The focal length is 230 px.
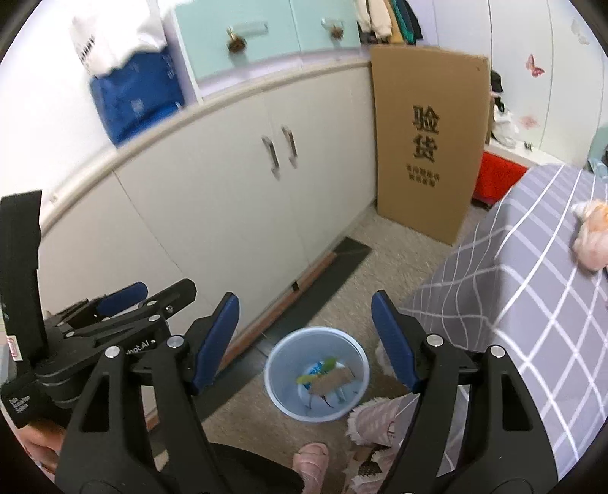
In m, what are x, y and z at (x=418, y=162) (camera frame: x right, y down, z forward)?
(0.457, -0.288, 0.837)

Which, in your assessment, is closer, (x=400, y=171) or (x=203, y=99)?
(x=203, y=99)

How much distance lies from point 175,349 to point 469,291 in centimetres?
20.7

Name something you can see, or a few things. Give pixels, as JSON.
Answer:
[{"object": "grey checked cover", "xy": [532, 289]}, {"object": "pink plush toy", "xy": [591, 232]}]

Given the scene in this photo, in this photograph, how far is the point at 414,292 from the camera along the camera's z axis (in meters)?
0.35

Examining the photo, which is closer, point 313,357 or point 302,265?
point 313,357

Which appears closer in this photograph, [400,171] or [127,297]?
[127,297]

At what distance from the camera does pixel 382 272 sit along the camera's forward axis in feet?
3.09

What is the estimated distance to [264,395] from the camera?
26.02 inches

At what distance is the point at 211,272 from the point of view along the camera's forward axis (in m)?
0.59

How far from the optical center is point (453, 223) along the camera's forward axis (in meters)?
0.89

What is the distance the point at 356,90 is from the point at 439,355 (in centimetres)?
87.4

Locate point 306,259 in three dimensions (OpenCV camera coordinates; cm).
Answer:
(0.5, 9.9, 91.2)

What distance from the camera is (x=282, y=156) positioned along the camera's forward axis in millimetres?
616

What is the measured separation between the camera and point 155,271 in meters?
0.46

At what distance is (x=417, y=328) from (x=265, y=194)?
1.925 ft

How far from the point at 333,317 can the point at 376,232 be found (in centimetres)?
47.8

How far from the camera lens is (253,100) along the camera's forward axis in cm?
47.6
